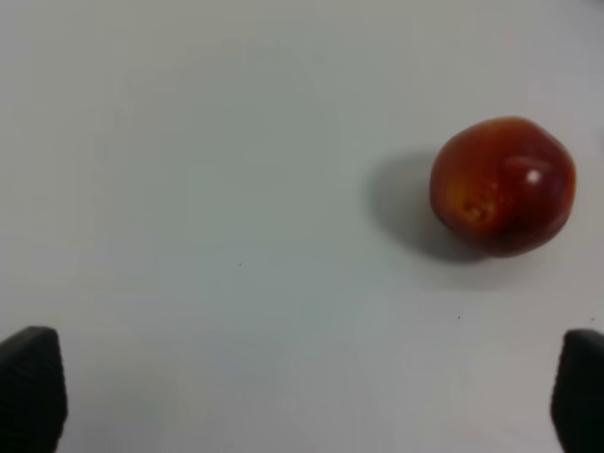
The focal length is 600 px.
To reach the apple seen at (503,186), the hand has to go right.
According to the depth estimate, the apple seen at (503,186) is 30.8 centimetres from the camera.
